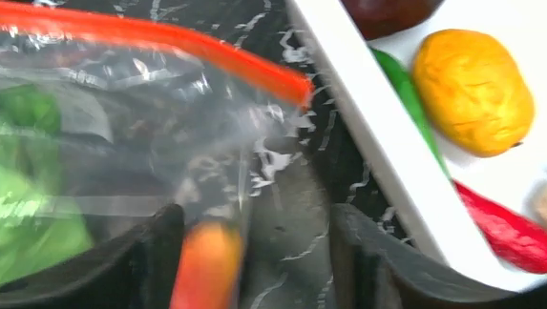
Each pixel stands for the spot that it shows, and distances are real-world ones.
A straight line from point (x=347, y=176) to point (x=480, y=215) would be 8.9 cm long.
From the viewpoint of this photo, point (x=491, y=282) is 13.9 cm away.
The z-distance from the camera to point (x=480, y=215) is 25.6 cm.
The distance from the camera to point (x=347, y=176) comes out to 29.3 cm.
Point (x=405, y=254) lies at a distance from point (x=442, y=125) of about 18.6 cm.
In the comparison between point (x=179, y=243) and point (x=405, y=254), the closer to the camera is point (x=405, y=254).
